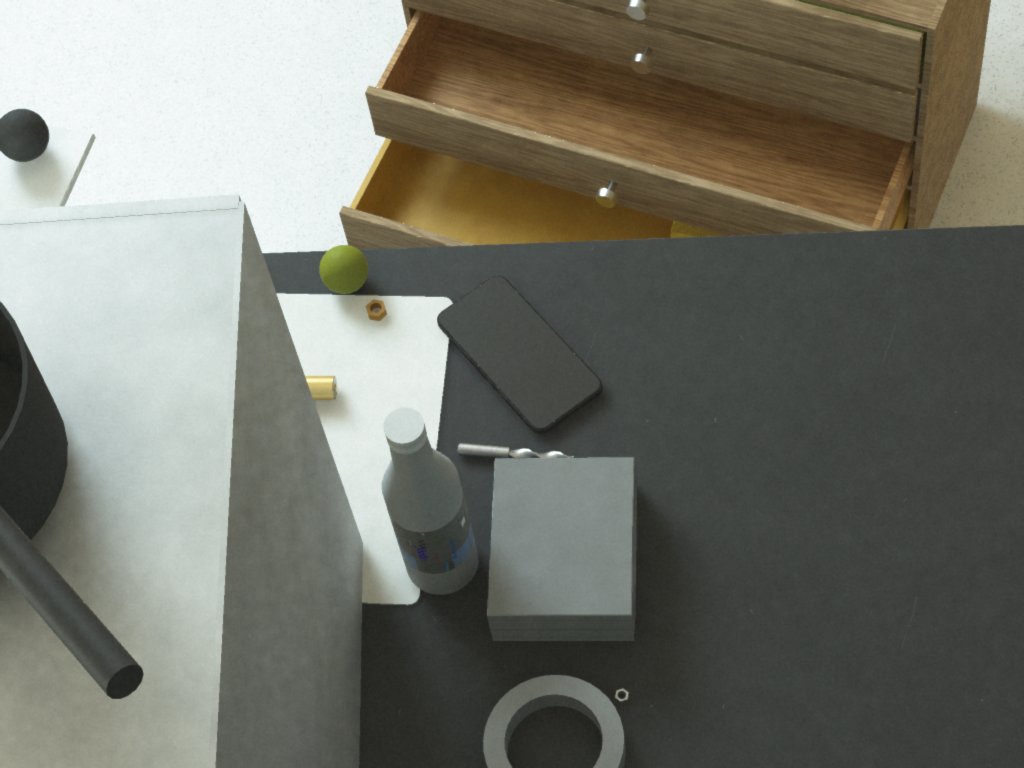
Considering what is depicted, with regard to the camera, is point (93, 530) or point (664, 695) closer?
point (93, 530)

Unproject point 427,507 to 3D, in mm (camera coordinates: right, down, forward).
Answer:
(-64, 93, 1704)

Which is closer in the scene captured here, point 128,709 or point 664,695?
point 128,709

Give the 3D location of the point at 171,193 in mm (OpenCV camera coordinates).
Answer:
(-465, -260, 3080)

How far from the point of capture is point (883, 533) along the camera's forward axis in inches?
71.72

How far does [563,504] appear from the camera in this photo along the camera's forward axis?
1805 millimetres

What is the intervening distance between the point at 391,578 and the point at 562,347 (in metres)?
0.251

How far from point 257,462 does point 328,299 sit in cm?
57.6

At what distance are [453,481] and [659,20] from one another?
3.460ft

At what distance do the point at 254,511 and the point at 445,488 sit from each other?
0.324 metres

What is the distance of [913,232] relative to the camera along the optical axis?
1.962m

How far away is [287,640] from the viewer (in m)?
1.486

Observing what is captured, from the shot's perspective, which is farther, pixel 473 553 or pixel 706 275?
pixel 706 275

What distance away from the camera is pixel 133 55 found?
320.7 cm

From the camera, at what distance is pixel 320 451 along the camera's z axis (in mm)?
1670

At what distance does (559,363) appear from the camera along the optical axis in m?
1.918

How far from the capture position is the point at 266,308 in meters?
1.485
